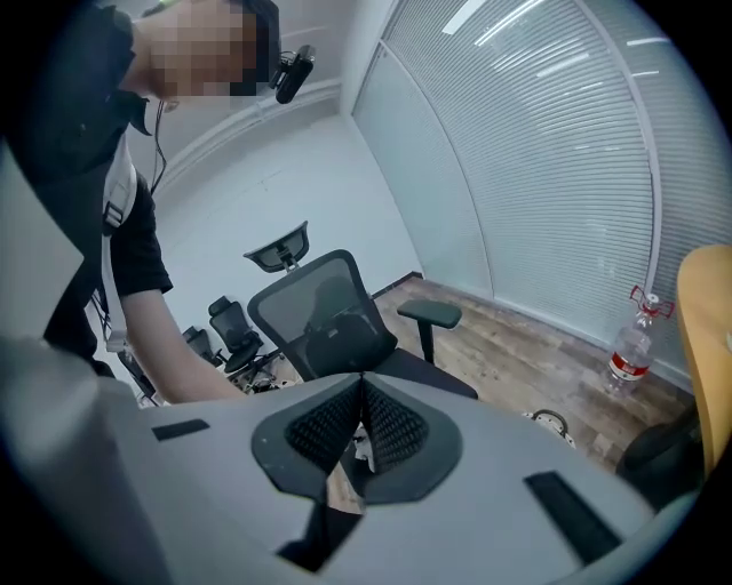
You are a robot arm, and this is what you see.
Calculate the distance from the chair at x=332, y=326 to the point at x=428, y=312.
1.4 feet
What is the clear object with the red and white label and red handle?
It is a large plastic bottle.
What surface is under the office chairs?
A wood-look floor.
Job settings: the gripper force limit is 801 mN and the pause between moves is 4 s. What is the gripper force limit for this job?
801 mN
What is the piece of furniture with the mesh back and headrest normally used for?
It is normally used for sitting on.
